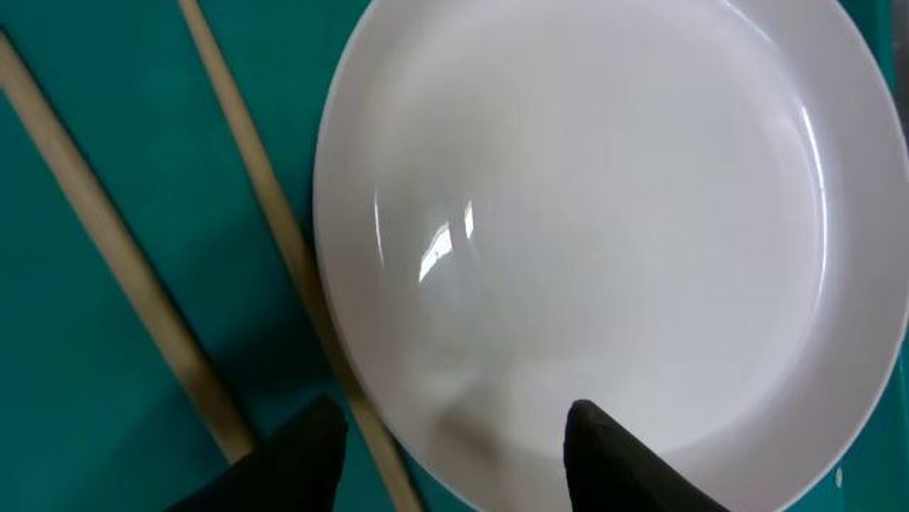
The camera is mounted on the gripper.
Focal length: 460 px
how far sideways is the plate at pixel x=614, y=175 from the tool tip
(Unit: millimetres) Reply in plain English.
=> In the left-right direction, the plate is displaced from the claw by 51 millimeters to the right.
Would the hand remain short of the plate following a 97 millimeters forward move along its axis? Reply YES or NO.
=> NO
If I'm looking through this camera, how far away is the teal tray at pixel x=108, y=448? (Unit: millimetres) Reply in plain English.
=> The range from the camera to the teal tray is 114 millimeters.
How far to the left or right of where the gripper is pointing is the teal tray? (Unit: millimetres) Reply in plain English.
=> To be in line with the teal tray, the fingertips should slide 86 millimeters to the left.
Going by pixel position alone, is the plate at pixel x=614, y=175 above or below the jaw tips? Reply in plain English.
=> The plate at pixel x=614, y=175 appears above the jaw tips in the image.
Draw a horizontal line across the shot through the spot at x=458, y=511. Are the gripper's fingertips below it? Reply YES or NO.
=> NO.
